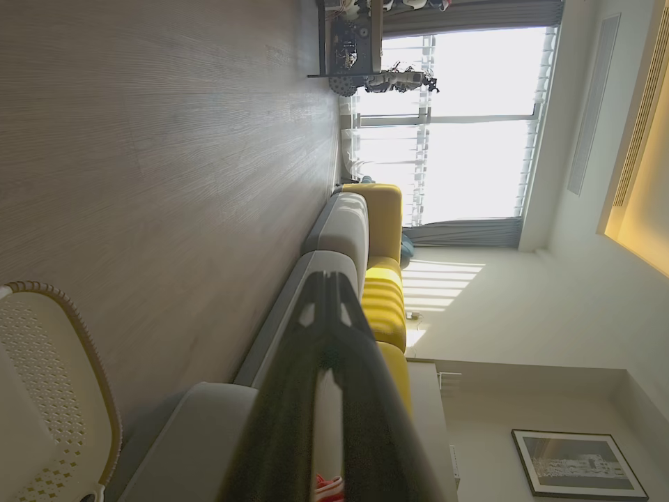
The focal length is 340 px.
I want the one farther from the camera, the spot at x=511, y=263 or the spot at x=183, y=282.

spot at x=511, y=263

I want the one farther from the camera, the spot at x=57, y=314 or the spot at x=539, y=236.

spot at x=539, y=236

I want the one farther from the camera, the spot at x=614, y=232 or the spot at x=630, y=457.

spot at x=614, y=232

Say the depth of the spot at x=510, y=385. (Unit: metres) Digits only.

2.50

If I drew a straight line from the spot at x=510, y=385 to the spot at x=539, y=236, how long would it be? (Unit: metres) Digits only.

2.27

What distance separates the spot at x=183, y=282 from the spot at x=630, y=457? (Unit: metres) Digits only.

2.89

